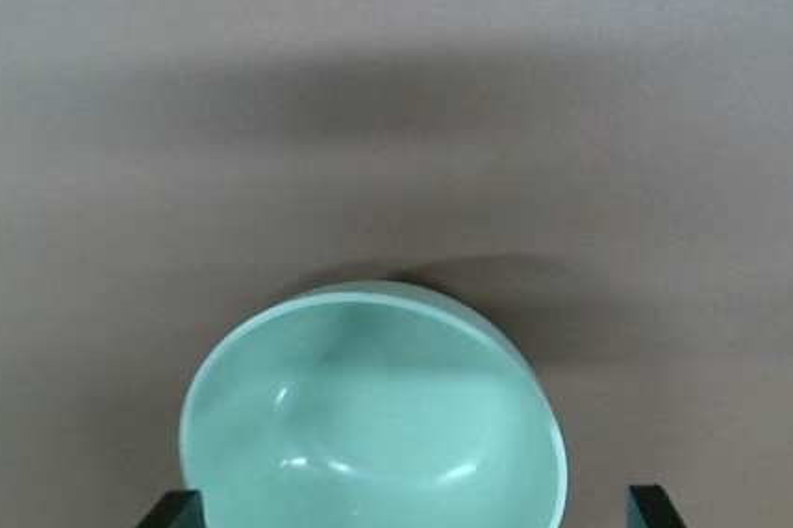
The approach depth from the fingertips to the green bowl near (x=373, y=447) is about 12.9 centimeters.
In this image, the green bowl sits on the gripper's left.
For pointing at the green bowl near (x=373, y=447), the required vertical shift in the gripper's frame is down.
